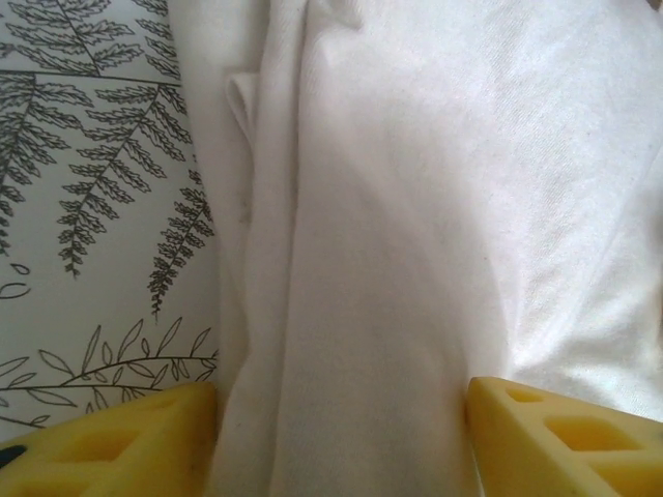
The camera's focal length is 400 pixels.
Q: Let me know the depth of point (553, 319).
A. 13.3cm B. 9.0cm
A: A. 13.3cm
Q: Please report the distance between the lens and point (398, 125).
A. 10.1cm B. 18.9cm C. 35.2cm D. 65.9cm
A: A. 10.1cm
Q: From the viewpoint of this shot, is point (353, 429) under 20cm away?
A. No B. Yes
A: B. Yes
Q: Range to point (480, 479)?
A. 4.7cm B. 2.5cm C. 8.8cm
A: C. 8.8cm
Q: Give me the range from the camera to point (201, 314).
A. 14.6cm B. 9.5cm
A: B. 9.5cm
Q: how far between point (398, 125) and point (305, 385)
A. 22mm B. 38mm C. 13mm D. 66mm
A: D. 66mm
